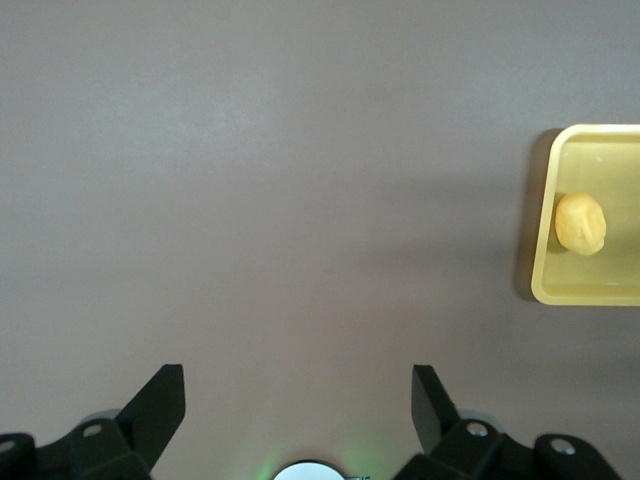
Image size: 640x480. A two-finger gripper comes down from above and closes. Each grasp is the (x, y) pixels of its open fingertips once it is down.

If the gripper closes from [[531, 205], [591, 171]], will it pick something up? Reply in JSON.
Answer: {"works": false, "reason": "misses"}

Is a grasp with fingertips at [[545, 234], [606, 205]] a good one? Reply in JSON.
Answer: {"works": true}

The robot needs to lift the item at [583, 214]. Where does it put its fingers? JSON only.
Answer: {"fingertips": [[545, 235], [608, 214]]}

